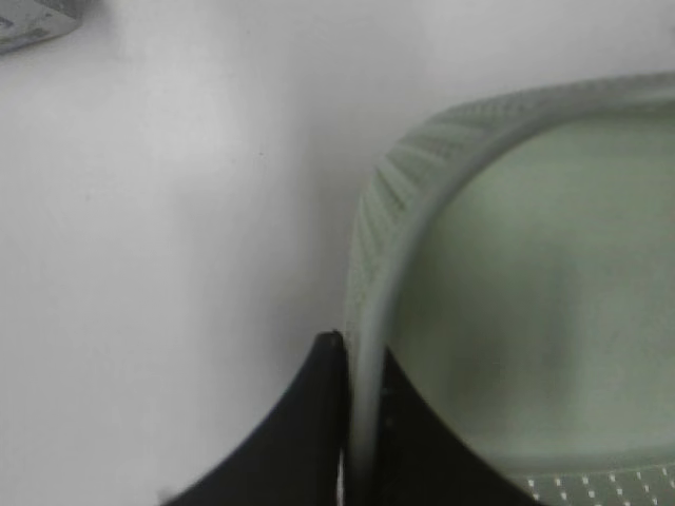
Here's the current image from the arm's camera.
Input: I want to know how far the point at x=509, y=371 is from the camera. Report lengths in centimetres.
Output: 20.2 cm.
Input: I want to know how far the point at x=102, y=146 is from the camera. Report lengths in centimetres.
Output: 21.9 cm.
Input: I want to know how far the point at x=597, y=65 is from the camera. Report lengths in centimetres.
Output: 24.1 cm.
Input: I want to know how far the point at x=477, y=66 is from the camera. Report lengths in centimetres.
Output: 23.4 cm.
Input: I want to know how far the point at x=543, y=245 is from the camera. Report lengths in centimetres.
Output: 19.2 cm.
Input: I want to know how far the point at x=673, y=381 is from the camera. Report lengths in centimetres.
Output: 21.4 cm.
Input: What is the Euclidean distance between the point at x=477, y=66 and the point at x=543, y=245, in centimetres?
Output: 9.0 cm.
